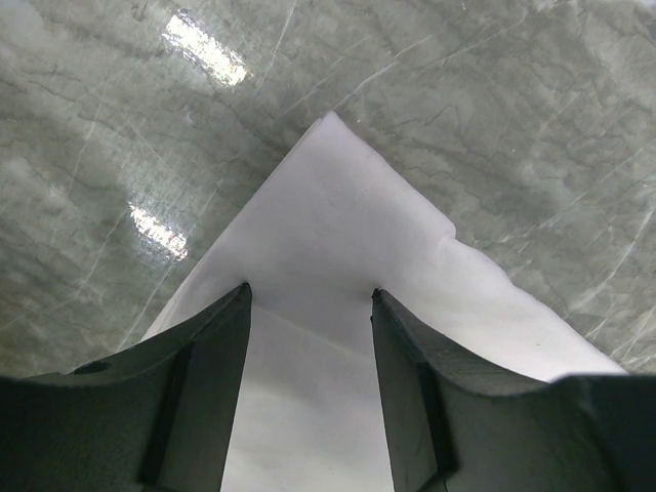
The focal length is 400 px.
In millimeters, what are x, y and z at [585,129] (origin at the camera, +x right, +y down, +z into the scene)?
(103, -47, 157)

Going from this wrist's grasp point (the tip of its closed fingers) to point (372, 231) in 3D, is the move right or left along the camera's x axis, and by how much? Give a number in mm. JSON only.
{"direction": "right", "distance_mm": 23}

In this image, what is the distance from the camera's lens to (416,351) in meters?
0.09

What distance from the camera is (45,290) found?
14.2 cm

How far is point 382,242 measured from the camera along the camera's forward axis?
0.504 feet

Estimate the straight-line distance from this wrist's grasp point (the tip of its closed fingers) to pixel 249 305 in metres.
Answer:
0.02

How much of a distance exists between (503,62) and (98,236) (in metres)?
0.16

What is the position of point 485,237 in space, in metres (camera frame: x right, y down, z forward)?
(0.065, -0.005, 0.165)

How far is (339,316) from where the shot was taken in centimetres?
16.1

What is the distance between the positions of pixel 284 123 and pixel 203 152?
0.03 meters

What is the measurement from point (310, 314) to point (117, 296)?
7.2 centimetres

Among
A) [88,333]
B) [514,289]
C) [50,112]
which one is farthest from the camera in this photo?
[514,289]

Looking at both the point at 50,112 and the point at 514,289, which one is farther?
the point at 514,289

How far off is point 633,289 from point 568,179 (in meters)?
0.07

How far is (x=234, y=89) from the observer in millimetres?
133

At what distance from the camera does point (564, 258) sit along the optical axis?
0.17 metres

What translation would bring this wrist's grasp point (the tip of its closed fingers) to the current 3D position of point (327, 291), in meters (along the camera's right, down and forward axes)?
(0.006, -0.001, 0.008)

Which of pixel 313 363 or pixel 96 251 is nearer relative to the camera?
pixel 96 251

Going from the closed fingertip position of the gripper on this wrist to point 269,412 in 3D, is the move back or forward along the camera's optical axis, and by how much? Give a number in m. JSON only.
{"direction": "forward", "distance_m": 0.020}

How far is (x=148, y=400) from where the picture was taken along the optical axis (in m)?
0.07

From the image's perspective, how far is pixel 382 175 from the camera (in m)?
0.15

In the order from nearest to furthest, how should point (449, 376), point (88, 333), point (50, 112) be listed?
1. point (449, 376)
2. point (50, 112)
3. point (88, 333)

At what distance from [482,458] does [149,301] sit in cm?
13.0

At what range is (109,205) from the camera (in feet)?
0.45

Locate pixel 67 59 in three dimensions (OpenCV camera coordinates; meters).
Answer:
(-0.080, -0.058, 0.122)

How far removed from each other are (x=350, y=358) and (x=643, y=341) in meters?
0.15

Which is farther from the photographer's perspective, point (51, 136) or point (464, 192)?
point (464, 192)
